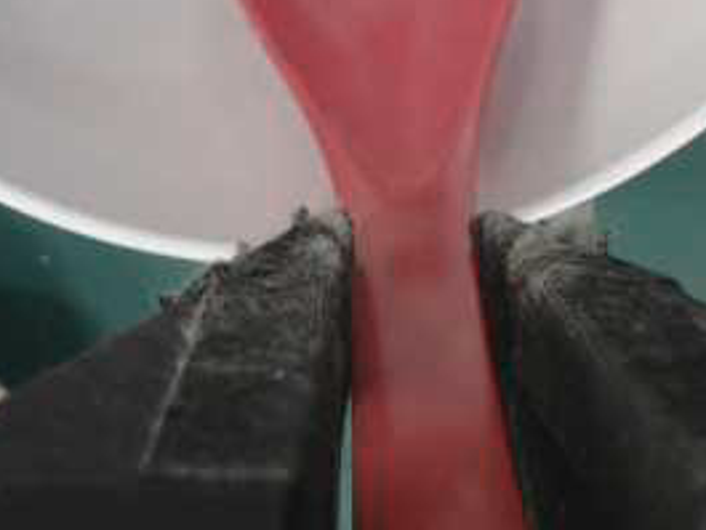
- the spot at (33, 265) camera range: 0.27 metres
- straight-line distance the spot at (475, 480) to the spot at (33, 265): 0.15 metres
- the spot at (158, 97) range from camera: 0.21 metres
- Euclidean the spot at (163, 198)–the spot at (395, 424): 0.07 metres
- true distance the spot at (467, 371) to the spot at (158, 97): 0.08 metres
- the spot at (475, 480) distance to camera: 0.14 metres
- the spot at (163, 198) depth: 0.20 metres
- measured depth of the spot at (395, 424): 0.14 metres
